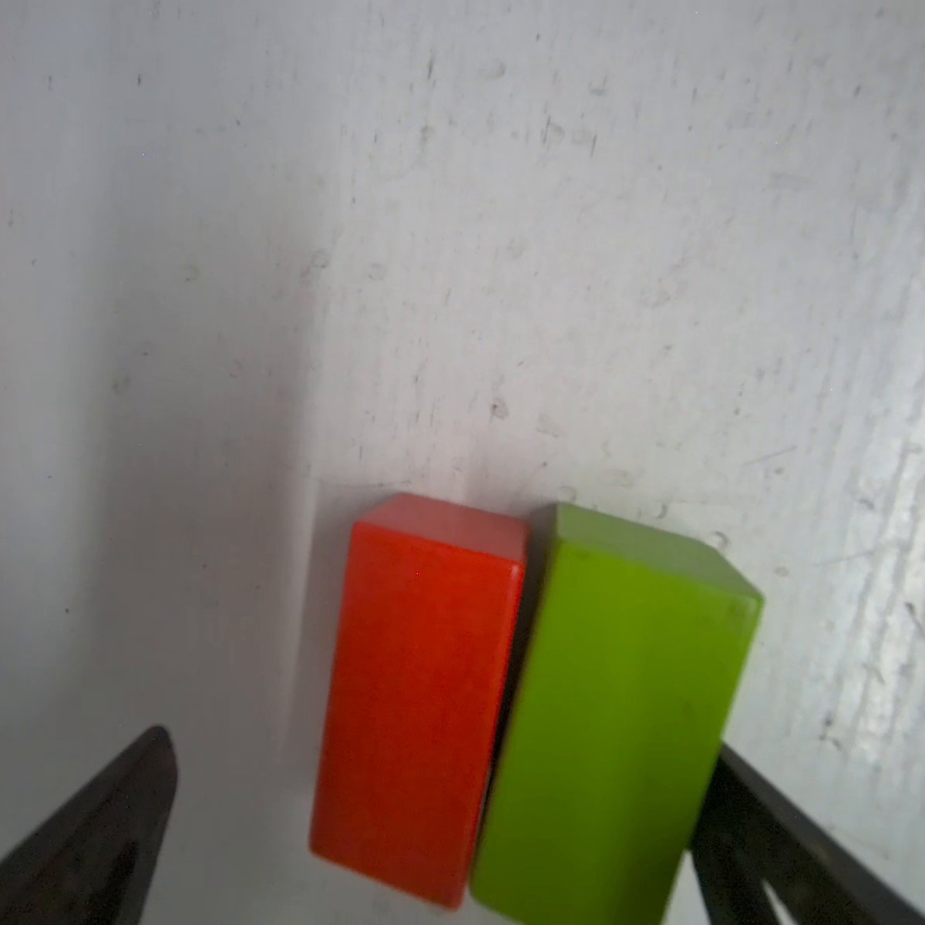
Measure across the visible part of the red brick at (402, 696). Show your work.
Real size ≈ 2.9 cm
Opposite edges: (330, 683), (498, 714)
Size in pixels = √((498 - 330)² + (714 - 683)²) = 171 px
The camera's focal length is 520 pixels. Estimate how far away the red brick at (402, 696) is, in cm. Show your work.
Depth = focal length × real size / size in pixels = 520 × 2.9 / 171 = 8.8 cm
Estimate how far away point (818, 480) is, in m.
0.095
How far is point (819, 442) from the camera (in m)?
0.094
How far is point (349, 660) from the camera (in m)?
0.089
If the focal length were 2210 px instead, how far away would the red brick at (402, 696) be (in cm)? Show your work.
Depth = focal length × real size / size in pixels = 2210 × 2.9 / 171 = 37.5 cm
